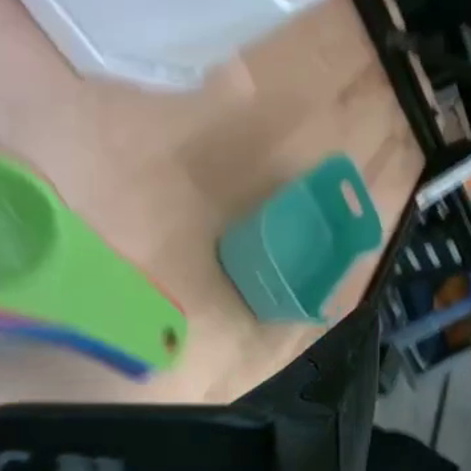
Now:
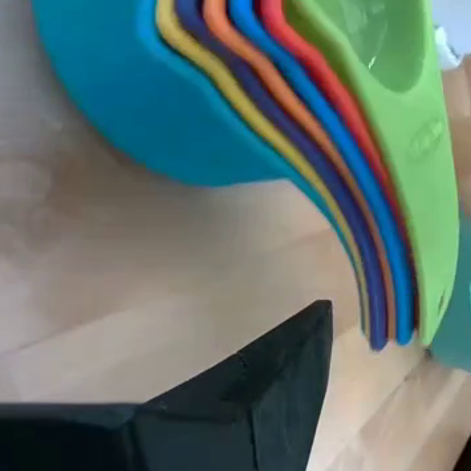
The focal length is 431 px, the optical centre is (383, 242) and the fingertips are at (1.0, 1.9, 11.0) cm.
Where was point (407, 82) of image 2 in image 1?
[45, 250]
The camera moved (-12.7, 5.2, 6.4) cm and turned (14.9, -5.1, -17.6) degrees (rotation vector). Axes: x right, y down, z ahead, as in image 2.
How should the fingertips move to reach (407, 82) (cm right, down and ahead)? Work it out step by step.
In image 1: (45, 250)
Lens distortion: small
Without the rotation = (45, 250) rotated by (-14.9, 5.1, 17.6) degrees = (96, 266)
Disparity in x = 96 - 407 = -311 px
Pixels from centre = 96 - 383 = -287 px
Depth = (focal length * move right - pixels from centre * move ahead) / disparity = (431 * (-12.7) - (-287) * 6.4) / (-311) = (-5473.7 - (-1836.8)) / (-311) = -3636.9 / (-311) = 11.7 cm
Right of the camera = (x - centre x) * depth / focal length = (407 - 383) * 11.7 / 431 = 0.7 cm
Down from the camera = (y - centre y) * depth / focal length = (82 - 242) * 11.7 / 431 = -4.3 cm
Offset = (right, down, depth) - fingertips = (0.7, -4.3, 11.7) - (1.0, 1.9, 11.0) = (-0.3, -6.2, 0.7) cm
Would the fingertips close on that exact spot? no
